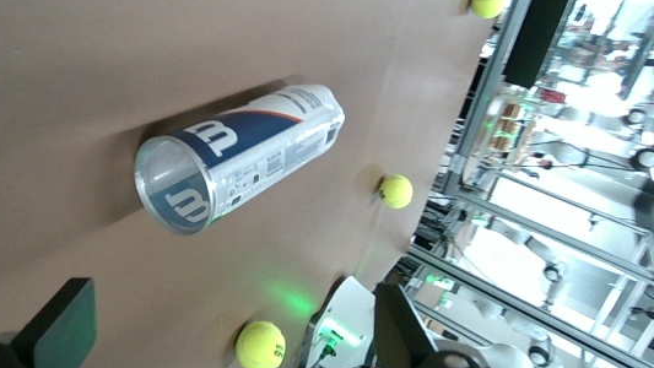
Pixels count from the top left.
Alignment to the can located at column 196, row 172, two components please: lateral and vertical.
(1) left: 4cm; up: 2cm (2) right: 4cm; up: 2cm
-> 1
